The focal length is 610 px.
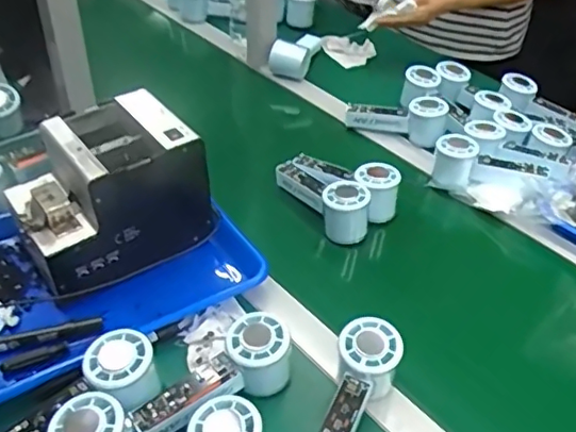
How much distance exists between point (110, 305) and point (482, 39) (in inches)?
36.23

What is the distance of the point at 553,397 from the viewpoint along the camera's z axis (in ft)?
2.99

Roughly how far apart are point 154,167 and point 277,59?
1.671ft

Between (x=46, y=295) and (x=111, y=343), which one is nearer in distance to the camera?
(x=111, y=343)

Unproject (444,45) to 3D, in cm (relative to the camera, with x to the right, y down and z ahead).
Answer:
(30.8, -33.7, 118.4)

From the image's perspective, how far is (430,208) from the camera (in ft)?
2.97

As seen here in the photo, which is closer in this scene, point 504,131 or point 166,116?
point 166,116

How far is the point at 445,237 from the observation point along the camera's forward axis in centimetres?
90.5

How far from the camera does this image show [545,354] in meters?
0.91

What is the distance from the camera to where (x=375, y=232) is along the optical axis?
2.642 ft

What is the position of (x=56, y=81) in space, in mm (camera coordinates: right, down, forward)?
(-362, -212, 982)

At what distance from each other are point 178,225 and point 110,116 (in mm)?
147

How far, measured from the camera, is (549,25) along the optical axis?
1.46 m

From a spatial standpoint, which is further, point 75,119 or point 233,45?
point 233,45

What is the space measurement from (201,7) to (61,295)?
82.1 cm

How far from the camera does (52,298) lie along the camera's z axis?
63.9cm

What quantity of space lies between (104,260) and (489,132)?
21.66 inches

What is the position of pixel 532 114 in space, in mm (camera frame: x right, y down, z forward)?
(393, -163, 959)

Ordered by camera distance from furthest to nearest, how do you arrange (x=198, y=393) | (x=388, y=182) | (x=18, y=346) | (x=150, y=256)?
(x=388, y=182) > (x=150, y=256) > (x=18, y=346) > (x=198, y=393)

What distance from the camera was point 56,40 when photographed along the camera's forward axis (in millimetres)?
895

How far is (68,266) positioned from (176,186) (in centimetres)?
13.2

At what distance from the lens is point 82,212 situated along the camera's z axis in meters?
0.66

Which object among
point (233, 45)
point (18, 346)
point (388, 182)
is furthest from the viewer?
point (233, 45)
